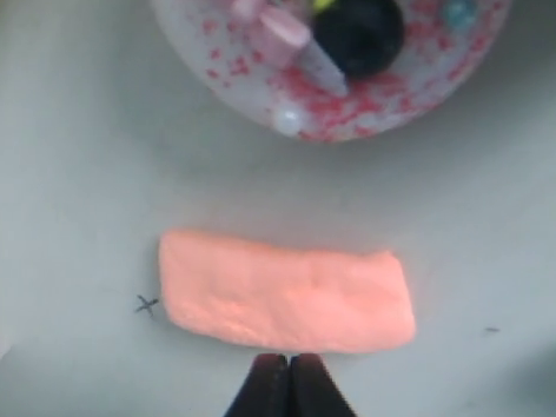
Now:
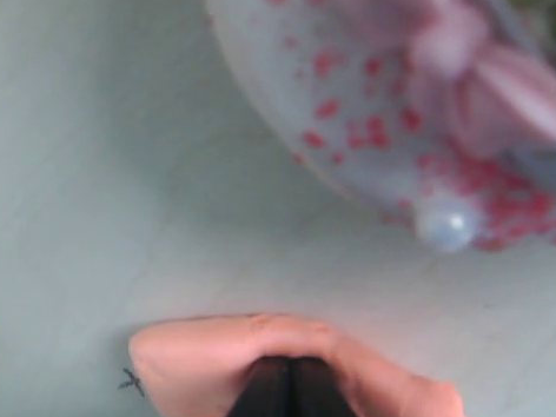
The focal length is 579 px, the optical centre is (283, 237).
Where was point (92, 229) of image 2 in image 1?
[157, 171]
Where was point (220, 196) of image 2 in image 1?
[230, 146]
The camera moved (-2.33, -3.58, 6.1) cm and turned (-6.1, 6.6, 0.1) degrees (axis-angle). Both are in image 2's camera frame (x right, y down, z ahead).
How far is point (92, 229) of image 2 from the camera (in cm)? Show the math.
In image 1: (157, 171)
Lens distortion: small
Without the rotation = (157, 171) rotated by (6.1, -6.6, -0.1) degrees = (82, 104)
Shift in y = 104 − 229 = -125 px
Pixels from centre = 104 − 237 = -133 px
Depth = (focal length × move down − pixels from centre × move ahead) / shift = (579 × (-3.58) − (-133) × 6.1) / (-125) = (-2072.82 − (-811.3)) / (-125) = -1261.52 / (-125) = 10.1 cm
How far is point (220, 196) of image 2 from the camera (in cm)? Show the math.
In image 1: (230, 146)
Lens distortion: small
Without the rotation = (230, 146) rotated by (6.1, -6.6, -0.1) degrees = (159, 79)
Shift in y = 79 − 196 = -117 px
Pixels from centre = 79 − 237 = -158 px
Depth = (focal length × move down − pixels from centre × move ahead) / shift = (579 × (-3.58) − (-158) × 6.1) / (-117) = (-2072.82 − (-963.8)) / (-117) = -1109.02 / (-117) = 9.5 cm
